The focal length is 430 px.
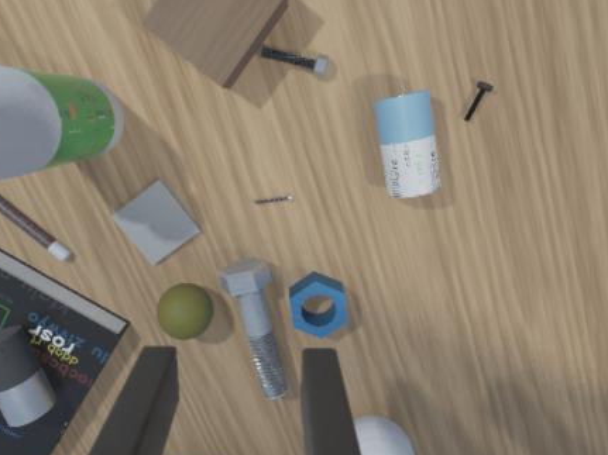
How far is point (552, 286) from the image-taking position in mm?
327

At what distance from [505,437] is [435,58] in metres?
0.30

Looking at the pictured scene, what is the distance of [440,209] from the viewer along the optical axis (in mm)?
309

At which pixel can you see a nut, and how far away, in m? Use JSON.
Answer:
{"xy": [318, 319], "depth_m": 0.319}

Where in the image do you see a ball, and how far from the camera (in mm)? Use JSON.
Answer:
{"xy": [185, 312], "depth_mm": 283}

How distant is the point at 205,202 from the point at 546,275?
249 millimetres

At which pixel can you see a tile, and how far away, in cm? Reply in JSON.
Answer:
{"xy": [157, 221], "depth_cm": 30.0}

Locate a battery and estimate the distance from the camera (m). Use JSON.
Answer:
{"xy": [408, 144], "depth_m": 0.263}

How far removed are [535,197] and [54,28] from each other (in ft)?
1.11

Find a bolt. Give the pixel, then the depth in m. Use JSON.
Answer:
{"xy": [277, 199], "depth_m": 0.300}

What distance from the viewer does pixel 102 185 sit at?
29.6cm

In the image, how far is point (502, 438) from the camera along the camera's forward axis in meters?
0.36

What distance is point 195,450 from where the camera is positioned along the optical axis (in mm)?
358

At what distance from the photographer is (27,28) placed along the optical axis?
0.27m

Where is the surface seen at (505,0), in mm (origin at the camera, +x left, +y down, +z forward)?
(-122, -139, 274)

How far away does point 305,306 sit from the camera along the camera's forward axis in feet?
1.07

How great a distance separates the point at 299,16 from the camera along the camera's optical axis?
10.71 inches

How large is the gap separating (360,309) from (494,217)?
11.4 cm

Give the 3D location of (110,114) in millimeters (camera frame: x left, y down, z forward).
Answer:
(121, -71, 264)
